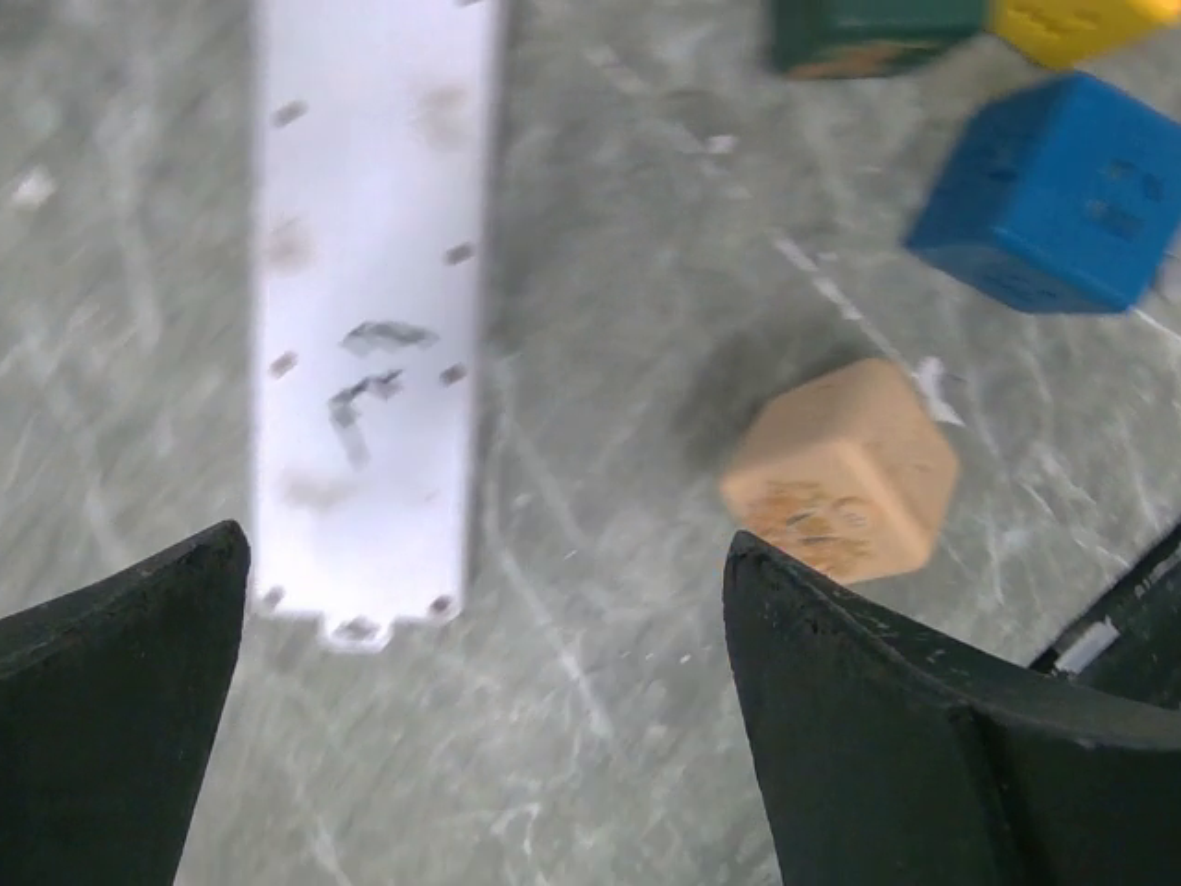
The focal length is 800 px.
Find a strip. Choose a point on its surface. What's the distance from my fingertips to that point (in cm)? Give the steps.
Where the fingertips would meet: at (485, 541), depth ~ 14.9 cm
Strip: at (375, 314), depth ~ 27.7 cm
Ahead = object depth - fingertip depth = 27.7 - 14.9 = 12.8 cm
Right of the fingertips ~ -4.3 cm
Down from the fingertips ~ -6.4 cm
Total distance = sqrt(ahead**2 + right**2 + down**2) = sqrt(12.8**2 + (-4.3)**2 + (-6.4)**2) = 14.9 cm
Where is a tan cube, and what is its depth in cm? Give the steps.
Position in the image: (842, 471)
Edges: (761, 413), (946, 518)
Apparent span = sqrt((946 - 761)**2 + (518 - 413)**2) = 213 px
True span ~ 7.1 cm
Depth = focal length * true span / apparent span = 800 * 7.1 / 213 = 26.7 cm
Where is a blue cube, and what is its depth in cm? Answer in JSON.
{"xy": [1061, 194], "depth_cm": 25.3}
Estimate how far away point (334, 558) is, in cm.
29.2
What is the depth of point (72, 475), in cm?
31.3
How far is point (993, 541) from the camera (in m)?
0.337
